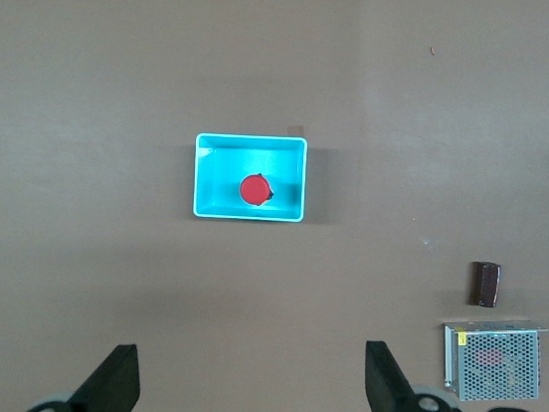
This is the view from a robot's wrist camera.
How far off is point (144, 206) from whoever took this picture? Approx. 584 millimetres.
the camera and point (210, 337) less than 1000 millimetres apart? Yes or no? Yes.
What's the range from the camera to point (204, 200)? Approx. 551 millimetres.
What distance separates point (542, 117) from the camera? Approx. 543 millimetres.
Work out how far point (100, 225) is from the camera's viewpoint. Approx. 589 millimetres.
